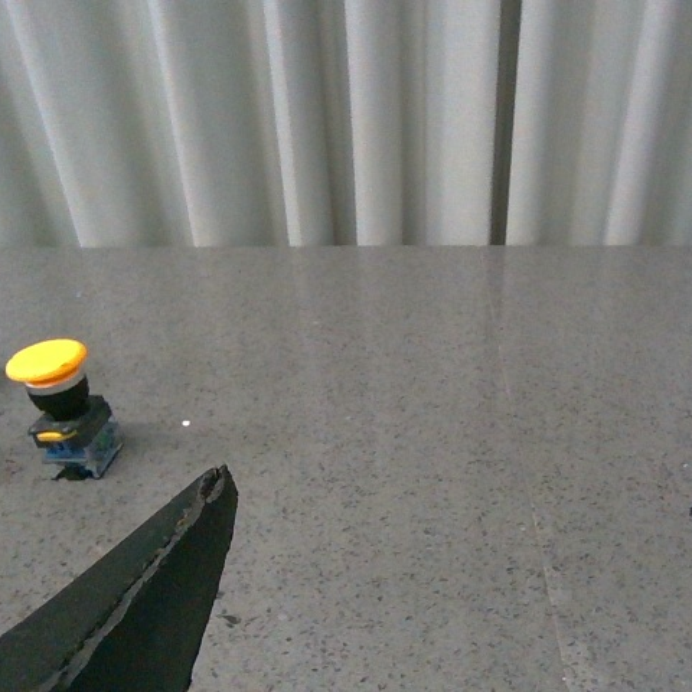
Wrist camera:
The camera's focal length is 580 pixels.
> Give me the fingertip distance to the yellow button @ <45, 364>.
The fingertips are 11.4in from the yellow button @ <45, 364>.
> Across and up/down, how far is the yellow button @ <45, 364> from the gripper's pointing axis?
The alignment correction needed for the yellow button @ <45, 364> in gripper coordinates is 7.9in left and 3.5in down.
